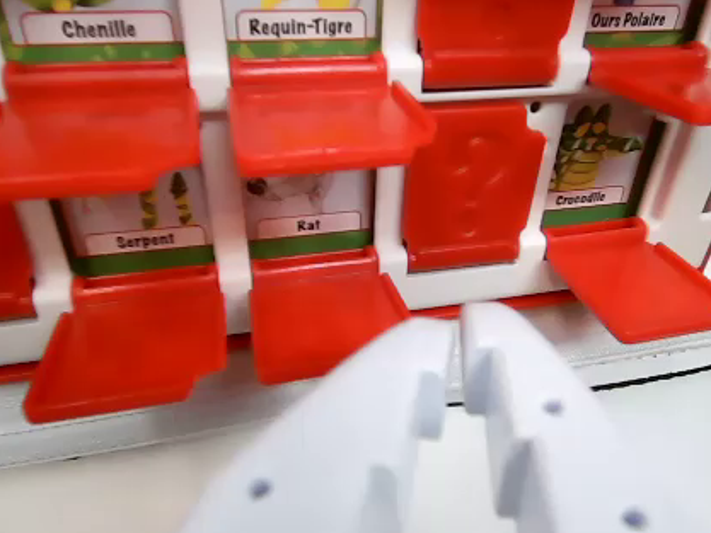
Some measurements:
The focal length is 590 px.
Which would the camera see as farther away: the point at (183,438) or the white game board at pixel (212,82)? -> The point at (183,438).
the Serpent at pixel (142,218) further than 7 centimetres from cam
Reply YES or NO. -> YES.
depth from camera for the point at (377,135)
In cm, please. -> Around 8 centimetres.
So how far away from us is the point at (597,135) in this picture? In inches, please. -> Around 5 inches.
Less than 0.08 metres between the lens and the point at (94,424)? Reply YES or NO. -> NO.
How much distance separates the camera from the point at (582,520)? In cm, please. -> Around 6 centimetres.
